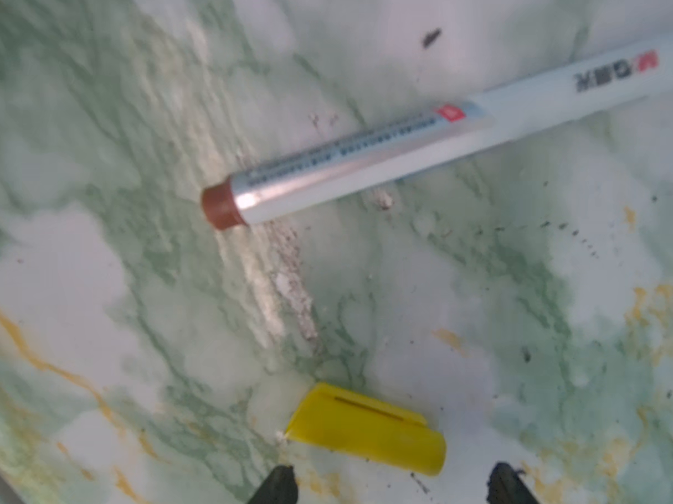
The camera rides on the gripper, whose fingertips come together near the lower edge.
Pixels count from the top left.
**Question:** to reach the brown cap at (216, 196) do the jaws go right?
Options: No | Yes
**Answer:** No

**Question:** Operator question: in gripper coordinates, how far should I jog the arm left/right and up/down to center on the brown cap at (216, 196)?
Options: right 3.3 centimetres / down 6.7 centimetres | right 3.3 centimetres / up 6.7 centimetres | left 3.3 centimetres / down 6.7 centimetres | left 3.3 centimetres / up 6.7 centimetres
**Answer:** left 3.3 centimetres / up 6.7 centimetres

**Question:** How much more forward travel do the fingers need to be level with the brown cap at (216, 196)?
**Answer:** 1.1 centimetres.

